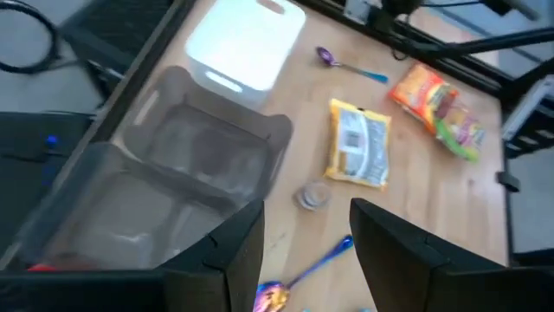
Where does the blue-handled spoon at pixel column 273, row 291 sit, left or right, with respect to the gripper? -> left
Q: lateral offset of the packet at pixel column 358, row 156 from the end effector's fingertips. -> right 12.1 cm
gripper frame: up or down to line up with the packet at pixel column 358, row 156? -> down
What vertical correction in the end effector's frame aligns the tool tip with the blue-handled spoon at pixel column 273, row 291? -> down 24.7 cm
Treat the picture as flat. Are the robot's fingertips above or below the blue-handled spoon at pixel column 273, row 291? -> above
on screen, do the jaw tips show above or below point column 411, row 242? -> above
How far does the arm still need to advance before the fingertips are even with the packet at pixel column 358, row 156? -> 34.3 cm
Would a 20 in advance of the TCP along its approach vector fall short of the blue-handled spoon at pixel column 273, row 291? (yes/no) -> no
